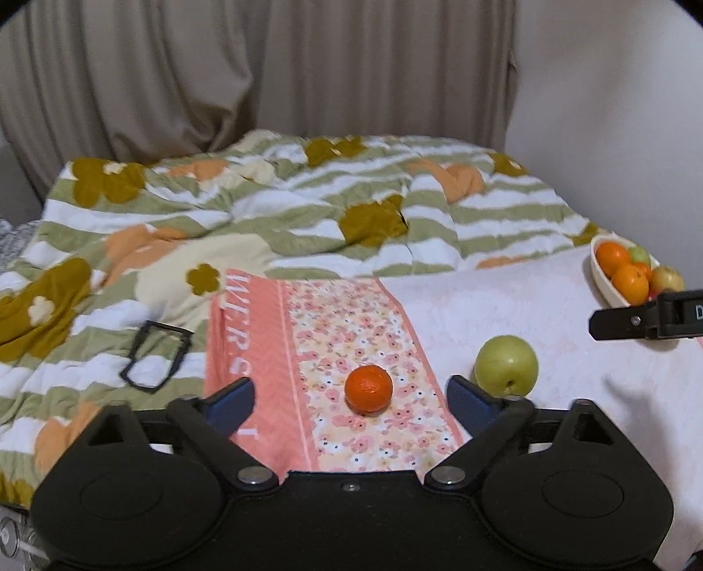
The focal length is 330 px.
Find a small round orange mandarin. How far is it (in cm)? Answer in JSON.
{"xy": [367, 388], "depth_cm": 23.2}
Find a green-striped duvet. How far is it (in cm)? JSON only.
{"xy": [263, 211], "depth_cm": 75.0}
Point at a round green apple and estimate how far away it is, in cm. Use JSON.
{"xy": [506, 366], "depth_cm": 22.5}
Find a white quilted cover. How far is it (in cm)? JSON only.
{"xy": [505, 308], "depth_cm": 32.2}
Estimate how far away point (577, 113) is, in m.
0.811
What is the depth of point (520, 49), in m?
0.918
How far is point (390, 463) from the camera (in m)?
0.217
